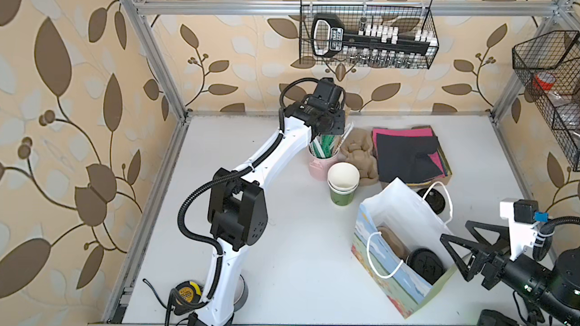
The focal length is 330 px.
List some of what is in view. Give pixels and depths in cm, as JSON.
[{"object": "black tool in basket", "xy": [328, 37], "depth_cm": 85.5}]
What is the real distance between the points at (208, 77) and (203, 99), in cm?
10.4
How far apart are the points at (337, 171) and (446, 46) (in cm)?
53.2
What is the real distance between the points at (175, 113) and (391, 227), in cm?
88.4
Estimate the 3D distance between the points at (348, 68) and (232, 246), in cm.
73.4
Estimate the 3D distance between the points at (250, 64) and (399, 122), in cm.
57.1
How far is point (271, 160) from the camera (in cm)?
60.2
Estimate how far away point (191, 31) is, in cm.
101.5
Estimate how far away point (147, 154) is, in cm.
101.5
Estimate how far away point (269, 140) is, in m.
0.631
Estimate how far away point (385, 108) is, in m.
1.248
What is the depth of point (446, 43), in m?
1.039
